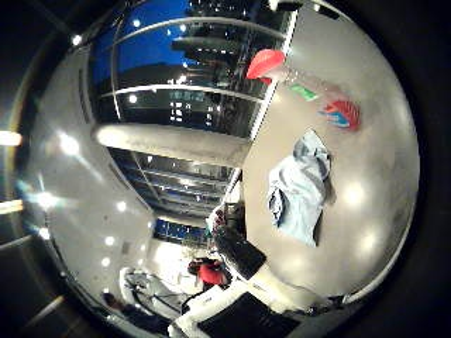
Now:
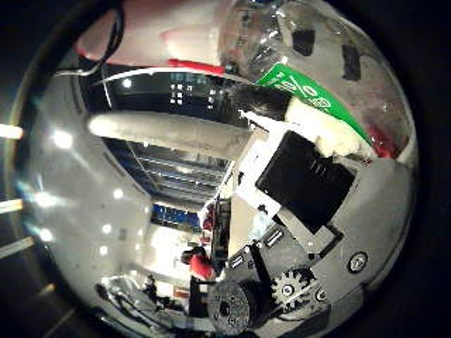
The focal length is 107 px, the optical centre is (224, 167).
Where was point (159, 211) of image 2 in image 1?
[162, 227]
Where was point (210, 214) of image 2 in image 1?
[219, 219]
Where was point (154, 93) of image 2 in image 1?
[156, 109]
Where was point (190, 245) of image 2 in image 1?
[196, 259]
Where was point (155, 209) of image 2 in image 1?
[158, 224]
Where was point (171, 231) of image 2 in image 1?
[174, 246]
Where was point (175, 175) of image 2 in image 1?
[178, 187]
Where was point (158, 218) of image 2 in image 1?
[161, 234]
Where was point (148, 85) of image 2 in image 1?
[151, 101]
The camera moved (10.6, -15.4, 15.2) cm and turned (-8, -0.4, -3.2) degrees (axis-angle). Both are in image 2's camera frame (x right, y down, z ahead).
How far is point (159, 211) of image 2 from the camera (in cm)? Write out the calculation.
Match in image 1: (162, 227)
Lens distortion: too large to triangulate
Depth by eye ≈ 584.8 cm
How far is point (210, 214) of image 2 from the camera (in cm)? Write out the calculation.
Match in image 1: (219, 219)
Lens distortion: small
With the camera's turn undone = (219, 219) rotated by (8, 0.4, 3.2) degrees = (218, 201)
Parallax in y = 201 − 214 = -13 px
Pixels from centre = 201 − 167 = 34 px
Depth = (focal length × move down − pixels from centre × move ahead) / parallax = (107 × (-15.4) − 34 × 15.2) / (-13) = (-1647.8 − 516.8) / (-13) = -2164.6 / (-13) = 166.5 cm
